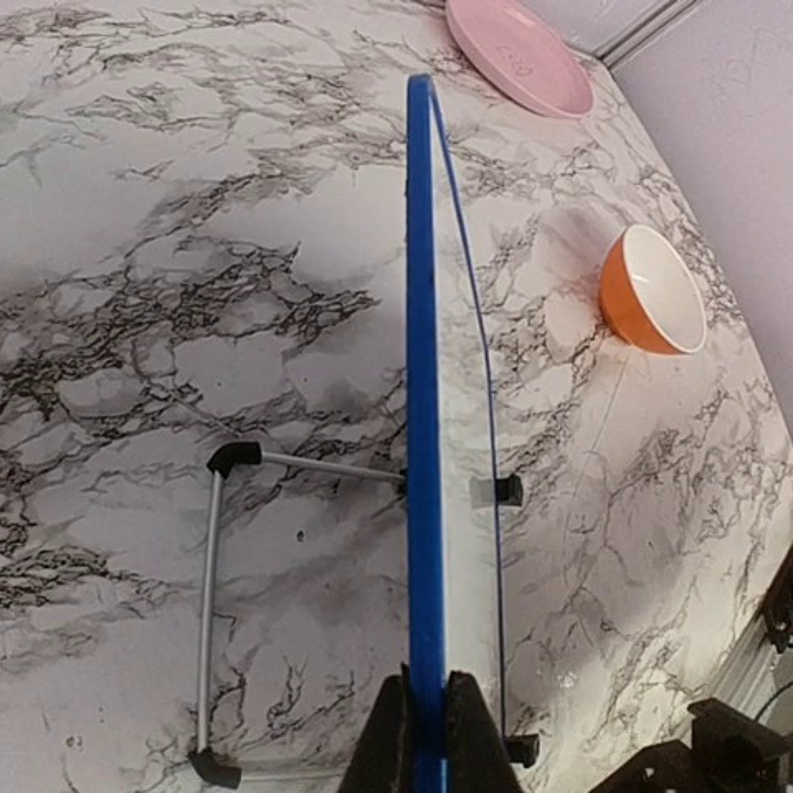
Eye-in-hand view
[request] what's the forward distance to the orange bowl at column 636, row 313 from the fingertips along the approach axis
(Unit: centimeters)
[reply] 32.8 cm
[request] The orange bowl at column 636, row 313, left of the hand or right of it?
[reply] Right
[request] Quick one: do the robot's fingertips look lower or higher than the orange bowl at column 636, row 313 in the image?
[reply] Lower
